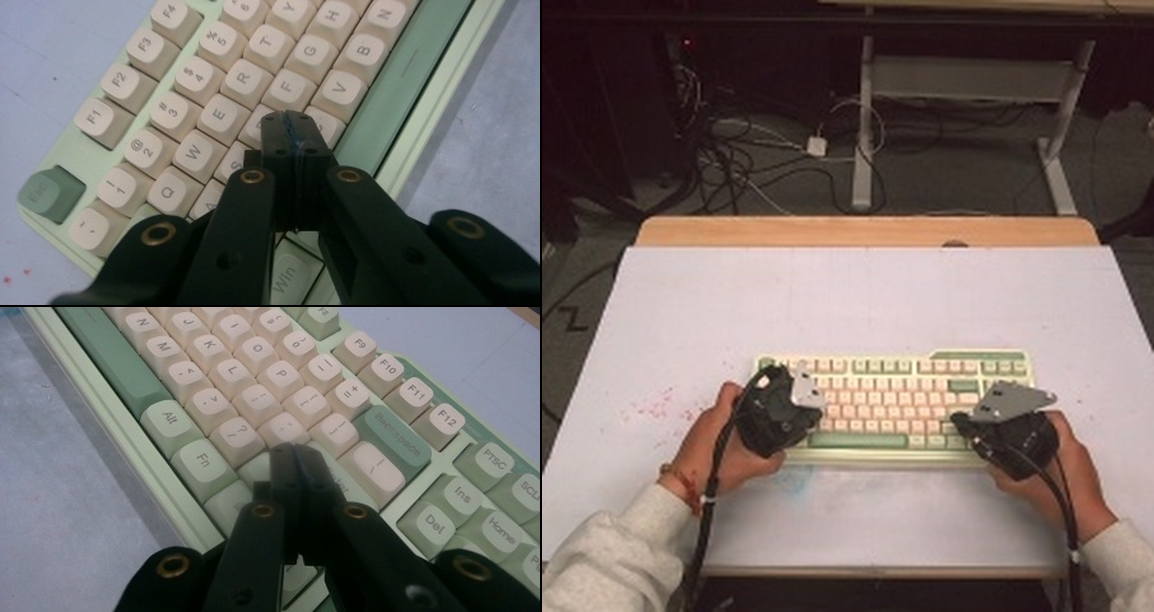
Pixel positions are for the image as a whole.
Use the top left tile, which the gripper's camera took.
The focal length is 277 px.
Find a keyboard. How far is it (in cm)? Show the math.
Location: (268, 76)
Edge pixels: (45, 158), (478, 46)
Size in pixels = √((478 − 45)² + (158 − 46)²) = 447 px
Actual size ≈ 19.6 cm
Distance = focal length × actual size ÷ size in pixels = 277 × 19.6 ÷ 447 = 12.1 cm
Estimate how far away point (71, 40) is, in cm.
18.2
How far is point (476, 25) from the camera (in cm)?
11.5
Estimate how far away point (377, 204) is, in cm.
6.7
